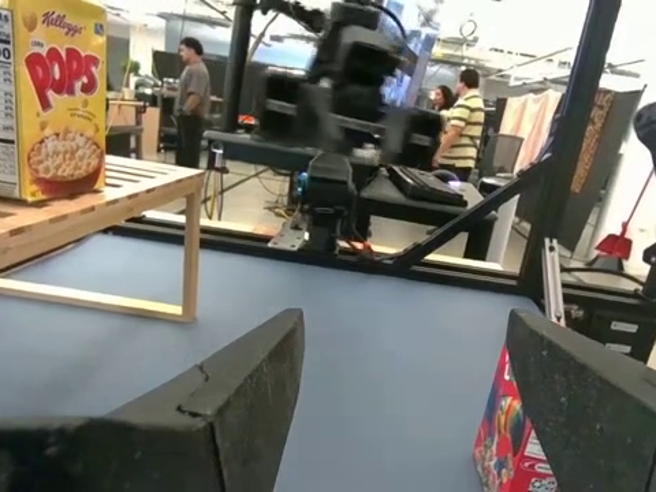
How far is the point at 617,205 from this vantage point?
3.844 m

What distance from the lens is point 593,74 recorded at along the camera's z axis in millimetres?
611

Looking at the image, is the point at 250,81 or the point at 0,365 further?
the point at 250,81

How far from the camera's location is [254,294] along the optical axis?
0.602m

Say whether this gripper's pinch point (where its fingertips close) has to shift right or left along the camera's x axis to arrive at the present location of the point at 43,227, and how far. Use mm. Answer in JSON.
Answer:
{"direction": "left", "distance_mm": 172}

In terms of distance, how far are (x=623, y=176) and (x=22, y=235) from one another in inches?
180.58

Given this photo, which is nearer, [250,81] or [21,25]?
[21,25]

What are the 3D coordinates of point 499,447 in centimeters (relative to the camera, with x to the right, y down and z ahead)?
(11.9, 14.0, 29.4)

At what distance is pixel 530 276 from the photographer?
70.1cm

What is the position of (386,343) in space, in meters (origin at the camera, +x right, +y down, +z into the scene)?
(0.069, 0.114, 0.513)

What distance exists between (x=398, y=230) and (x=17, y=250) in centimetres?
96.9

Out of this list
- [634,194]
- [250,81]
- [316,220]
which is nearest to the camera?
[316,220]

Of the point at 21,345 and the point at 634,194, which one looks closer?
the point at 21,345

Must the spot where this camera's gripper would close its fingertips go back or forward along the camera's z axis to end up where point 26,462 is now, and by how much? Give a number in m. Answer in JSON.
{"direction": "back", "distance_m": 0.070}

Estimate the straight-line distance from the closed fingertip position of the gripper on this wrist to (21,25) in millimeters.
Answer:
258

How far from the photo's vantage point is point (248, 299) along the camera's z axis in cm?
57.9

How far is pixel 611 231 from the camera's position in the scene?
12.750ft

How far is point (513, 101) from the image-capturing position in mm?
4450

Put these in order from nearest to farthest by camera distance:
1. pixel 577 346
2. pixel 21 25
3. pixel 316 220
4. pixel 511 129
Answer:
1. pixel 577 346
2. pixel 21 25
3. pixel 316 220
4. pixel 511 129

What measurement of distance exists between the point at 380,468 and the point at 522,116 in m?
4.726

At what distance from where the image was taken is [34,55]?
0.253 meters

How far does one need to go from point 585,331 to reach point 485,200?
288 millimetres

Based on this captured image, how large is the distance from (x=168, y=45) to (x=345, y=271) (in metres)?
4.829

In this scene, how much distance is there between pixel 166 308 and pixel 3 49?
0.321 m

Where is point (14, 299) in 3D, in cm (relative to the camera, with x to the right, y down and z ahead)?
(-34.1, 5.9, 51.1)

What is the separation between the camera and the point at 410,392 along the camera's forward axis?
0.424 metres

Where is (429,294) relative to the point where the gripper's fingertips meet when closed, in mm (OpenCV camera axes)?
(139, 56, 570)
